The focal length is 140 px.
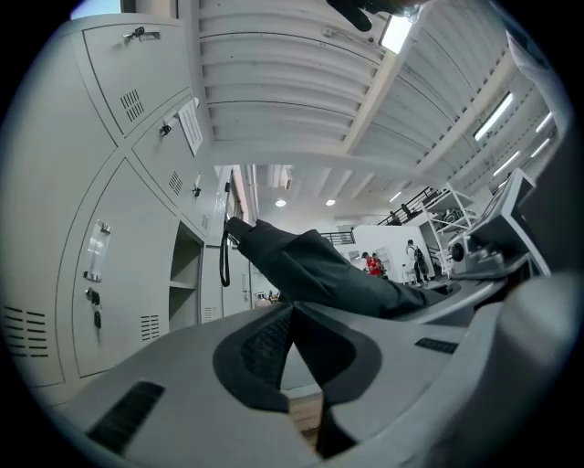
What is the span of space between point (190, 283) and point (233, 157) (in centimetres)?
146.7

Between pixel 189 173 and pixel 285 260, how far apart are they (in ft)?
1.955

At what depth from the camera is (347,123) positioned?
1409 millimetres

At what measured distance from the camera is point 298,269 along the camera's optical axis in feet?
0.383

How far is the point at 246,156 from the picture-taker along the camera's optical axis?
148.9 cm

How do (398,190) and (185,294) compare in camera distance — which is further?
(398,190)

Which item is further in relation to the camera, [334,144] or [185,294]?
[334,144]

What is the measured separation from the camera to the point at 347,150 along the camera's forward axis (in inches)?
63.22

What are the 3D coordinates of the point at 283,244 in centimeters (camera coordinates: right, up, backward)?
(-0.7, -1.2, -13.0)

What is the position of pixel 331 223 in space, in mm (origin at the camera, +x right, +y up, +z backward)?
(2054, 430, -6719)

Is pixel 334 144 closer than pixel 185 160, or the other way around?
pixel 185 160

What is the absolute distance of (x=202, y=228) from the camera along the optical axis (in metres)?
0.606

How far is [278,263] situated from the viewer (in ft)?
0.406

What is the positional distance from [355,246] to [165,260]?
7.249m

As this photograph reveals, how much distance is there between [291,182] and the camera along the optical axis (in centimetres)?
480.1

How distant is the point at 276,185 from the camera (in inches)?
194.78

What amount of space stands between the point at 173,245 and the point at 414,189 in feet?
24.636
